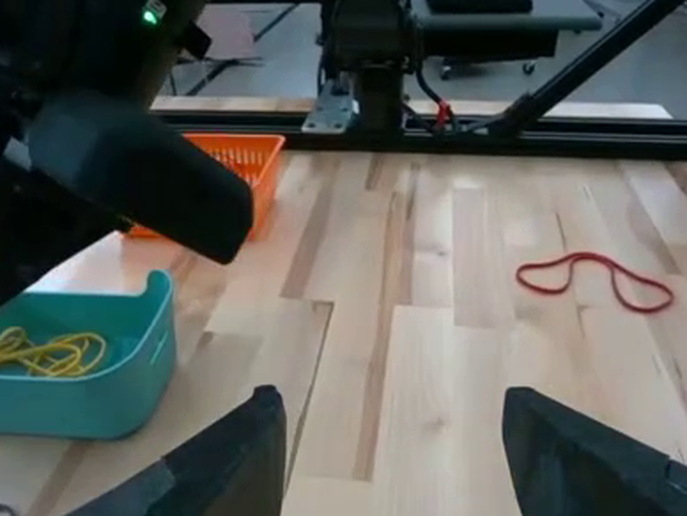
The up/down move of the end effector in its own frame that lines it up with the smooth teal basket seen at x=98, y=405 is 9.4cm down.
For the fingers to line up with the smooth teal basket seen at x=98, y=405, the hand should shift 14.1cm to the left.
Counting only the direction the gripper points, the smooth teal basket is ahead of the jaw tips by 16.9cm.
